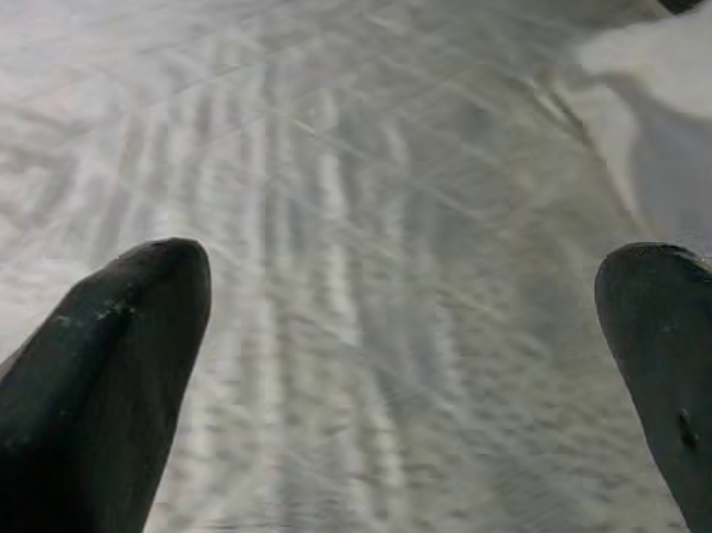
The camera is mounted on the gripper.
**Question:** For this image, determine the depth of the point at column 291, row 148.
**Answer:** around 63.7 centimeters

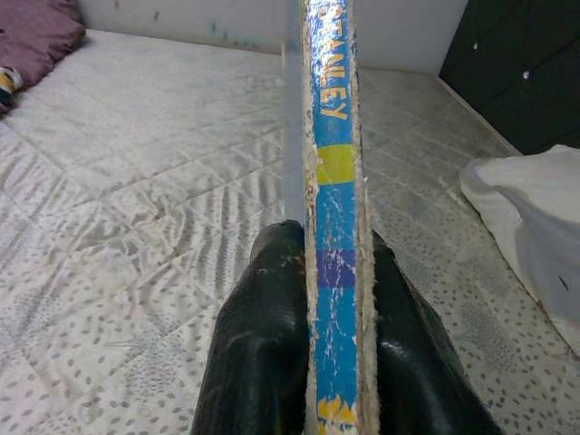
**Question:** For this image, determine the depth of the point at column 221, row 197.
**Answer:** around 64.4 centimeters

